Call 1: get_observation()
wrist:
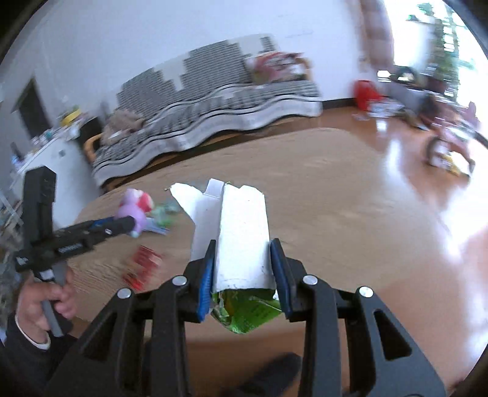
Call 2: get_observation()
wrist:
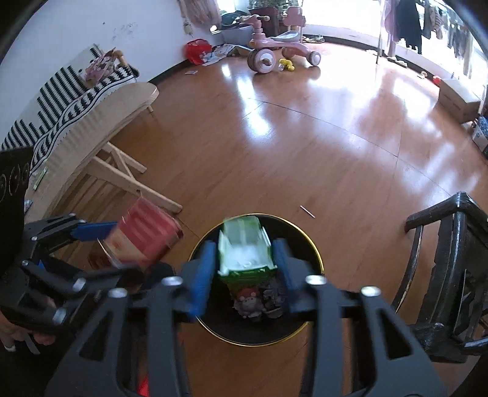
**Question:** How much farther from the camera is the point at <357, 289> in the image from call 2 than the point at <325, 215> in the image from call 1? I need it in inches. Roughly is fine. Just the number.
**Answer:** 5

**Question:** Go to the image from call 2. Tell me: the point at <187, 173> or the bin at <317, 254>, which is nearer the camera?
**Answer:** bin at <317, 254>

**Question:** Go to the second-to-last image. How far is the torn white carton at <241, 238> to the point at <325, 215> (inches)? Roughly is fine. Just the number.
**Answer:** 10

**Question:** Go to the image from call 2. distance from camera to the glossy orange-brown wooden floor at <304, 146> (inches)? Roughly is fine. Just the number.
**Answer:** 30

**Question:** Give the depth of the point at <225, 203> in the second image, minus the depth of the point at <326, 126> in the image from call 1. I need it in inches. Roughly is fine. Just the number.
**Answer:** -31

